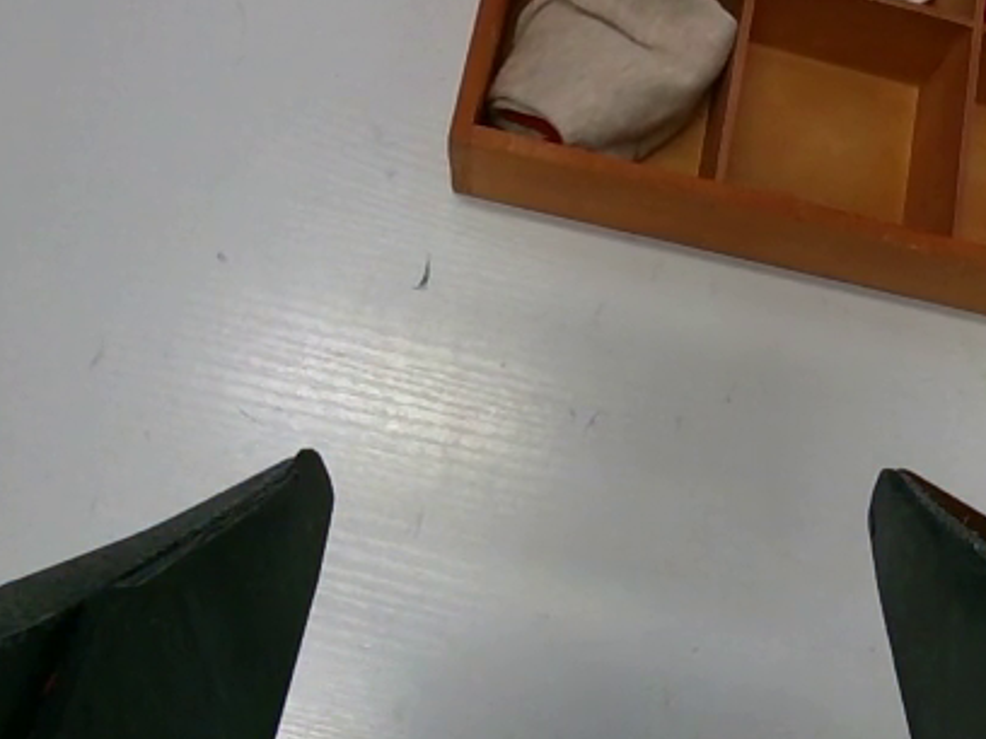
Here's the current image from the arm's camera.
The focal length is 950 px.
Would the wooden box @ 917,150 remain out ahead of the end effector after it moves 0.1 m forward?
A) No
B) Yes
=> B
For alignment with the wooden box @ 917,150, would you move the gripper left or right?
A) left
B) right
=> B
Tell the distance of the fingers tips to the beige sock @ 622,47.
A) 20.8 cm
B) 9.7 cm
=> A
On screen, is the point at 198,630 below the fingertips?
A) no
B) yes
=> B
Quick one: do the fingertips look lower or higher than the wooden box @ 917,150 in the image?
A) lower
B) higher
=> A
